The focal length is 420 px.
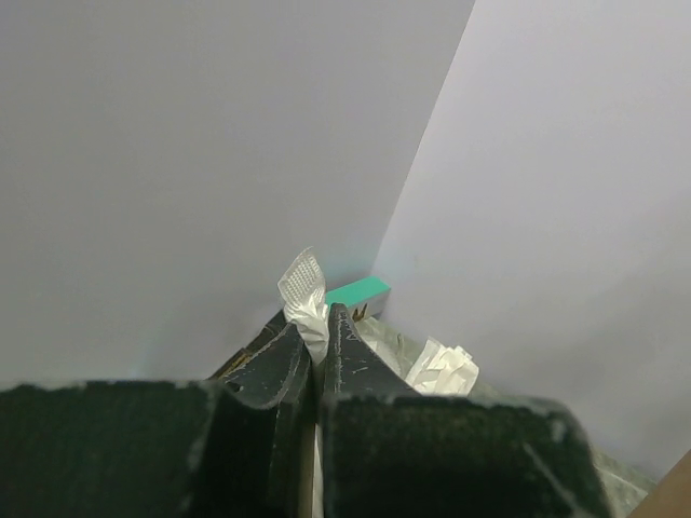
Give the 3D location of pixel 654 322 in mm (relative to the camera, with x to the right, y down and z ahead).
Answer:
(396, 77, 532)

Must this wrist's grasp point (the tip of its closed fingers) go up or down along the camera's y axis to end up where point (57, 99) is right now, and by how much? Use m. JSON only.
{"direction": "up", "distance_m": 0.100}

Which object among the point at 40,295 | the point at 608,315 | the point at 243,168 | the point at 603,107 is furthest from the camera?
the point at 608,315

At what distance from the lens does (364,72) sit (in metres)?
0.428

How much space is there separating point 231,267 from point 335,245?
0.187m

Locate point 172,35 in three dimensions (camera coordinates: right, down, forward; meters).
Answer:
(-0.101, -0.134, 0.247)

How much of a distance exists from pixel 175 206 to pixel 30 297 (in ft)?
0.360

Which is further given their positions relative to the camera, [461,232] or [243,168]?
[461,232]

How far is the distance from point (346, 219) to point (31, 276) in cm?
37.3

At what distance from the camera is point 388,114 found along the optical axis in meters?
0.510

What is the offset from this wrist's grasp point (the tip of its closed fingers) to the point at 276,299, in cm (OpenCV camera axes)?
(-7.9, 3.0, 38.4)

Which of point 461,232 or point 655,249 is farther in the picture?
point 461,232

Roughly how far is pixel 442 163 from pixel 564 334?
297 millimetres

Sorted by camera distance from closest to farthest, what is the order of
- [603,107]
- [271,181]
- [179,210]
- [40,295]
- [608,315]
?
[40,295]
[179,210]
[271,181]
[603,107]
[608,315]

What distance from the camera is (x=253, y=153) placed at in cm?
36.0

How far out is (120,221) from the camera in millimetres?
284

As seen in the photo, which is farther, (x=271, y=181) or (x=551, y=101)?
(x=551, y=101)

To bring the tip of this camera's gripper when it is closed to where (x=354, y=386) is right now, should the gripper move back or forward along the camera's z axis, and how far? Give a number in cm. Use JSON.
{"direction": "back", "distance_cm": 7.3}

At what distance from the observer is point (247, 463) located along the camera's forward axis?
4.9 centimetres

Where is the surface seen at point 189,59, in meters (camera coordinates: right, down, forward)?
(-0.098, -0.127, 0.264)

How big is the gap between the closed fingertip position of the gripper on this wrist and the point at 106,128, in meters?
0.187

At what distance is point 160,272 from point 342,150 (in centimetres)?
23.8

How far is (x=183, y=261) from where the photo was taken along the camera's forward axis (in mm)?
359

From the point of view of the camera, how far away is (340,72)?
398 millimetres

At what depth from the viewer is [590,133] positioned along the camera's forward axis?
0.513 meters

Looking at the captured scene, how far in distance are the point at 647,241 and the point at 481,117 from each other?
0.851 feet

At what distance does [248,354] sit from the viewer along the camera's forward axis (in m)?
0.457
